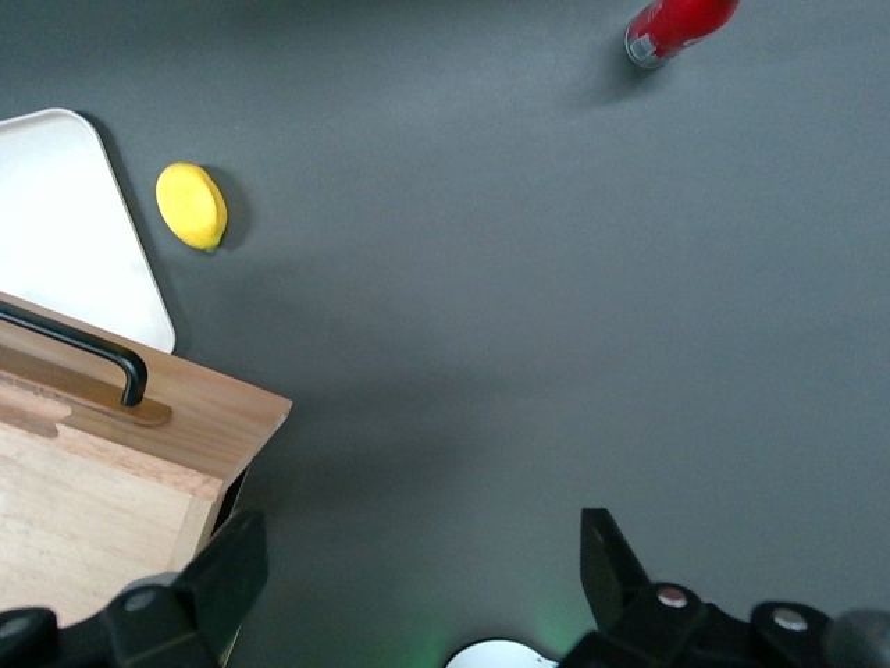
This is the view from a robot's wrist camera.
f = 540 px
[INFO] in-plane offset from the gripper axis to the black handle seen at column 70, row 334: 19.9 centimetres to the left; 3.6 centimetres up
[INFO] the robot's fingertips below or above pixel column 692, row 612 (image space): above
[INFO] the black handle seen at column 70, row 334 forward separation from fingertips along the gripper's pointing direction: 14.0 centimetres
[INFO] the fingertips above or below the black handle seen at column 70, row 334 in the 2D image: below
